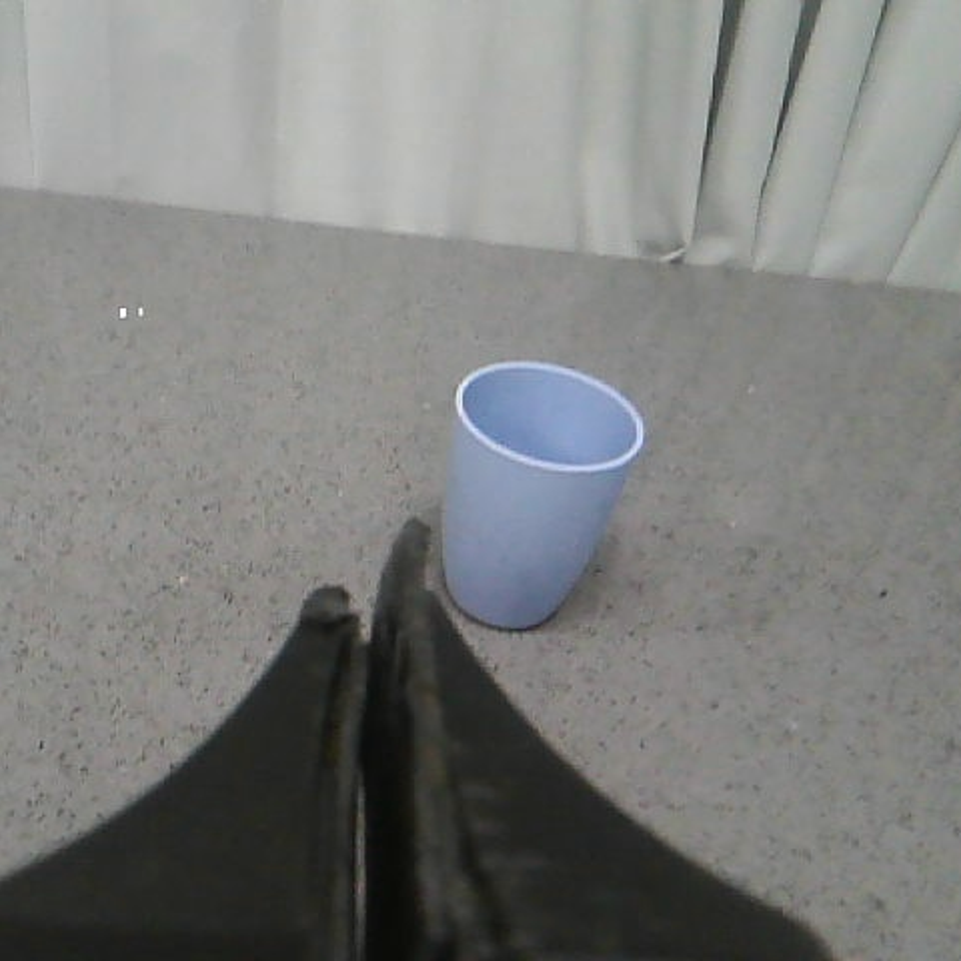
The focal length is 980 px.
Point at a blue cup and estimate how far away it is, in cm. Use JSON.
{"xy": [539, 493], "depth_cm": 38.2}
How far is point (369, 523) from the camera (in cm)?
49.4
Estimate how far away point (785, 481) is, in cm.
57.2
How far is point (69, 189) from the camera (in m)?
0.77
